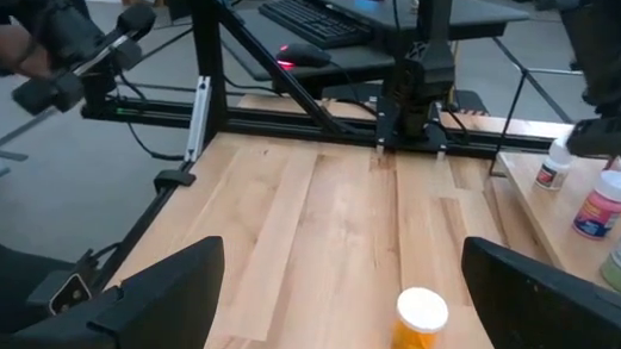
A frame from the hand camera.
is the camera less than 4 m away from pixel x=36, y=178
yes
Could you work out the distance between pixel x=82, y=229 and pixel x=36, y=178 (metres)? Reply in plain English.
Best guess: 0.570 m.
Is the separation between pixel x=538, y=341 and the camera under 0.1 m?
yes
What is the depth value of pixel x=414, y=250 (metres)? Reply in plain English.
The depth is 0.498 m.
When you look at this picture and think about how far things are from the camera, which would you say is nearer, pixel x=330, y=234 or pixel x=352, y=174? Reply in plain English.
That's pixel x=330, y=234.
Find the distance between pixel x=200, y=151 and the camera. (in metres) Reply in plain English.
0.672 m or so.
